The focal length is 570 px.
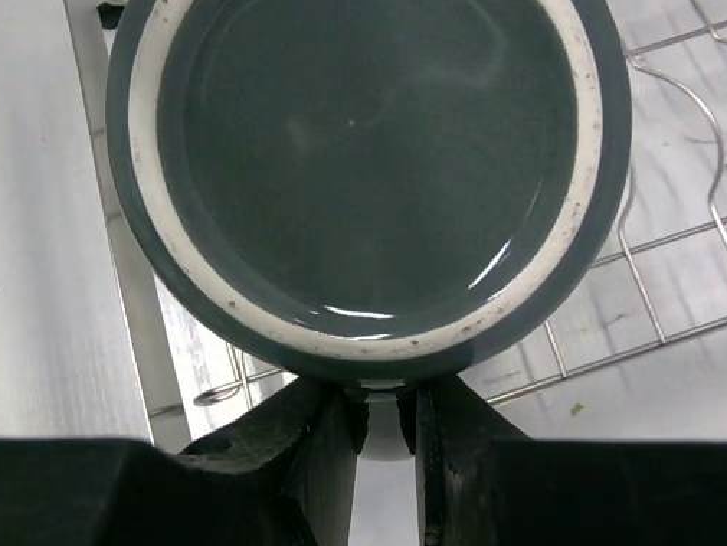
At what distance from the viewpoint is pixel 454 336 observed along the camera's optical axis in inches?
3.47

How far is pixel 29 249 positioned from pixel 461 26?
281mm

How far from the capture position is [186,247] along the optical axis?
0.089m

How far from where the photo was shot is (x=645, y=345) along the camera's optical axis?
247 mm

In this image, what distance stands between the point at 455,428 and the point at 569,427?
184mm

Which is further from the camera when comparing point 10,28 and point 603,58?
point 10,28

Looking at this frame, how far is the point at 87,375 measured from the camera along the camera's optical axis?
0.276 metres

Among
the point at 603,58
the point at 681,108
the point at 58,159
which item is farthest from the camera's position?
the point at 58,159

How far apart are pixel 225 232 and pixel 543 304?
0.052 m

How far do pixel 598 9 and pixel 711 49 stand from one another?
0.258 metres

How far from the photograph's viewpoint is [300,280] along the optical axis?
0.304 ft

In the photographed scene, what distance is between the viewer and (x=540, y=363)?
9.88 inches

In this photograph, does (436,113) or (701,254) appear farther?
(701,254)

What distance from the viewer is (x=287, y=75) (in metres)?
0.090

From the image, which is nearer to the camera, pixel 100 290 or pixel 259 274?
pixel 259 274

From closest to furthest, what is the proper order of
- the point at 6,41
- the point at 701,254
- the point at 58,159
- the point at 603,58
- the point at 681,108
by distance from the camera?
the point at 603,58 < the point at 701,254 < the point at 681,108 < the point at 58,159 < the point at 6,41

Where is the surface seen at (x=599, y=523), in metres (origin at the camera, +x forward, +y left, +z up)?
(0.030, -0.013, -0.014)

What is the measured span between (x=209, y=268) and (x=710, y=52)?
0.996 ft

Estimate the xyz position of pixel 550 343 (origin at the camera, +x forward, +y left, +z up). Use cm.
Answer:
(25.3, -8.6, -3.2)

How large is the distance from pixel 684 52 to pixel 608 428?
199mm

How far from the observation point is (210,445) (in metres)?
0.077

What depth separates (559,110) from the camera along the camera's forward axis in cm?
8.6

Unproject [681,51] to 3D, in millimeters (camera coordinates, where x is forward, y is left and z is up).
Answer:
(283, -167, 117)
